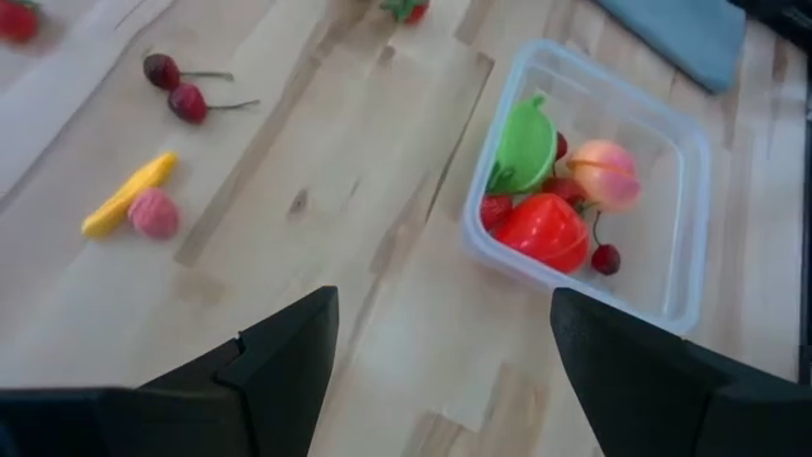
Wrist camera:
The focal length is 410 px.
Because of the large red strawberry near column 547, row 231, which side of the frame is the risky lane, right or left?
right

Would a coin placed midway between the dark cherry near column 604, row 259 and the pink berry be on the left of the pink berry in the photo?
no

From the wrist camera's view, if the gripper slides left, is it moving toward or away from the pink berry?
toward

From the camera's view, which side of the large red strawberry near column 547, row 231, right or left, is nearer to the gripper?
left

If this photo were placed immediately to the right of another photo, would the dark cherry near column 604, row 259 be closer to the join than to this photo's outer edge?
no

